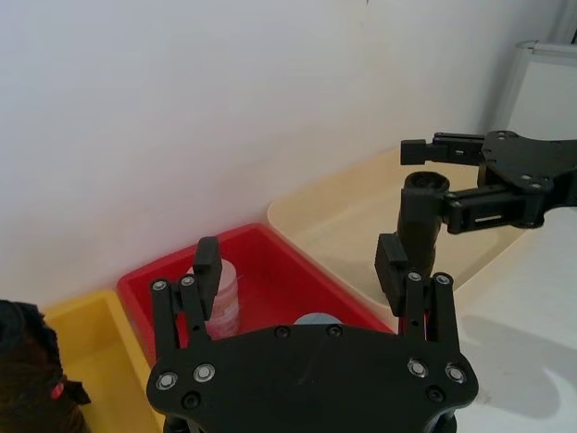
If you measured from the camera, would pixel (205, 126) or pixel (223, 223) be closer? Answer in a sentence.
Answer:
Between pixel (205, 126) and pixel (223, 223), the one closer to the camera is pixel (205, 126).
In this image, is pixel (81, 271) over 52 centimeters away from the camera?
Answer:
no
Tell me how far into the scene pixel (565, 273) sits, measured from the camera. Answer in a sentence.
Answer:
Pixel (565, 273) appears at a camera distance of 51.4 centimeters.
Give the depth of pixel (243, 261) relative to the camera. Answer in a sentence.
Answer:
Relative to the camera, pixel (243, 261) sits at a depth of 46.9 centimeters.
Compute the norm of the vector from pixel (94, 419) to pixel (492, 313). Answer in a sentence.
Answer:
From pixel (94, 419) to pixel (492, 313) it is 44.7 centimeters.
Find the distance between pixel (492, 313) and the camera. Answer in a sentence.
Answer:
The depth of pixel (492, 313) is 44.9 centimeters.
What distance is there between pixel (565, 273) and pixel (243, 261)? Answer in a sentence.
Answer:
The distance separating pixel (565, 273) and pixel (243, 261) is roughly 45.5 centimeters.
